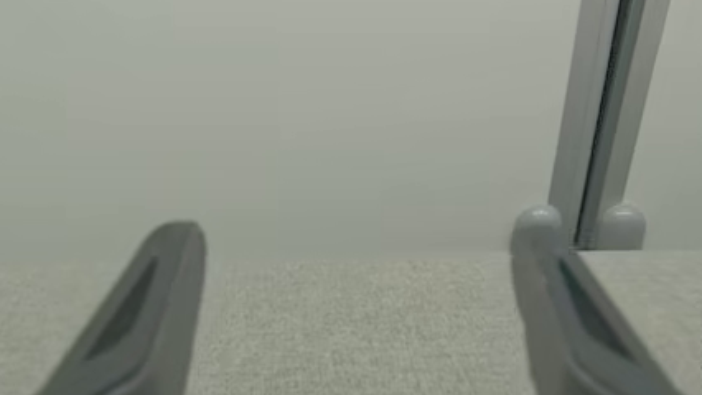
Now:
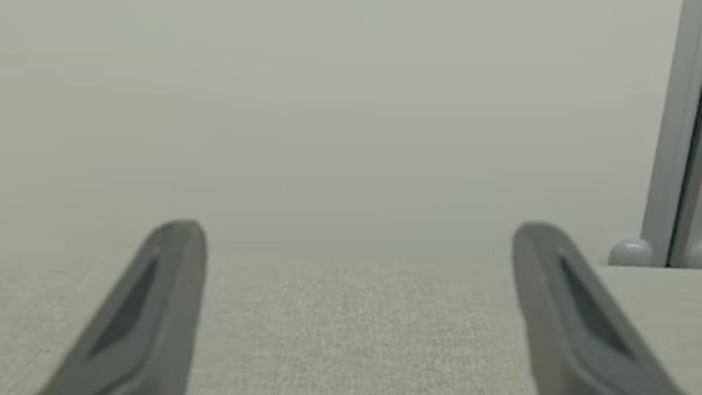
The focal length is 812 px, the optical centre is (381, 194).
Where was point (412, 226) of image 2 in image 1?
[286, 198]
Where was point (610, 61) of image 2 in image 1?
out of view
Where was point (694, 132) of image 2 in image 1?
[605, 81]
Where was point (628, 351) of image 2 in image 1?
on the gripper
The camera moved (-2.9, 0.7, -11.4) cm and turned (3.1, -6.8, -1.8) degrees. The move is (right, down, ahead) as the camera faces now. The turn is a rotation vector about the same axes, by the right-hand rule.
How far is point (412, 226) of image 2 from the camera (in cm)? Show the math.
Match in image 1: (286, 198)
Lens distortion: small
Corrected for the turn = (286, 198) rotated by (-3.1, 6.8, 1.8) degrees = (382, 240)
Shift in x = 382 - 412 = -30 px
Pixels from centre = 382 - 381 = 1 px
Depth = (focal length * move right - pixels from centre * move ahead) / shift = (812 * (-2.9) - 1 * (-11.4)) / (-30) = (-2354.8 - (-11.4)) / (-30) = -2343.4 / (-30) = 78.1 cm
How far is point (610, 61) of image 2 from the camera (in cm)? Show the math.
Match in image 1: out of view, so can't triangulate
Depth ≈ 69.6 cm
